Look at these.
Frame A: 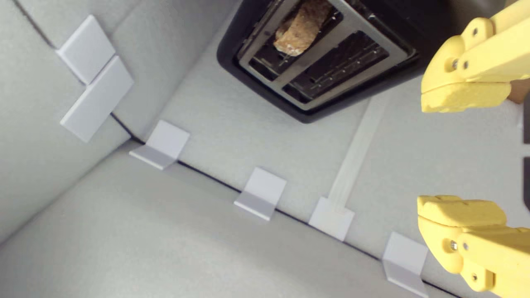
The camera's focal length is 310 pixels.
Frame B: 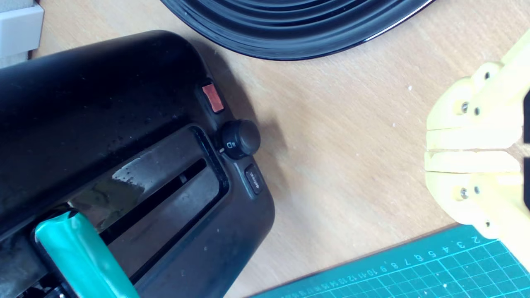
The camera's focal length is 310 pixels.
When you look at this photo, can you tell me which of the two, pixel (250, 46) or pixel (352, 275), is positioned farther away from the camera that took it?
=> pixel (352, 275)
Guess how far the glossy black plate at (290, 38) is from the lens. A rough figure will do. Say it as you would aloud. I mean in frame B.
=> three hundred nineteen millimetres
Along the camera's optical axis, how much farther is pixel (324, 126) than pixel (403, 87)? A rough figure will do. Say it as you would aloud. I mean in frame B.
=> fifty-five millimetres
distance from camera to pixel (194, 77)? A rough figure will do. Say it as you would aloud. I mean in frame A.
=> eight hundred fifty-one millimetres
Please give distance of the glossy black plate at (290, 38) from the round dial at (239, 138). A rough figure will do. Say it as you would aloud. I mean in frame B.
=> one hundred seventeen millimetres
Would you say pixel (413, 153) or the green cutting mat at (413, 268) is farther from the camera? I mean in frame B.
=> the green cutting mat at (413, 268)
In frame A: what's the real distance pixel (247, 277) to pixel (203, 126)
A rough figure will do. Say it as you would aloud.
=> four hundred three millimetres
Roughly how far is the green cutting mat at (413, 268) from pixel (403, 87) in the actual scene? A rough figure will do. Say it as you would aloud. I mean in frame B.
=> two hundred twenty millimetres
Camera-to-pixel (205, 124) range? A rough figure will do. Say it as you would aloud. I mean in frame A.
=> eight hundred twenty-five millimetres
